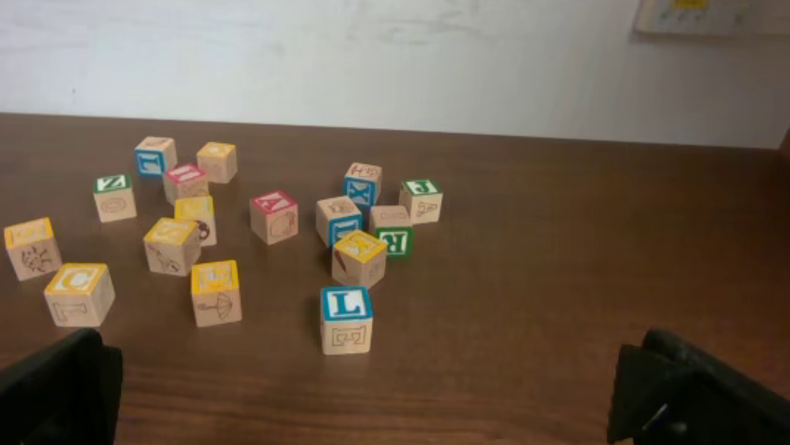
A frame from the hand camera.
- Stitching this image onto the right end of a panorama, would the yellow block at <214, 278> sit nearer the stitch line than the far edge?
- yes
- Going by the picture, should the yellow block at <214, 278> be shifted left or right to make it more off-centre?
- left
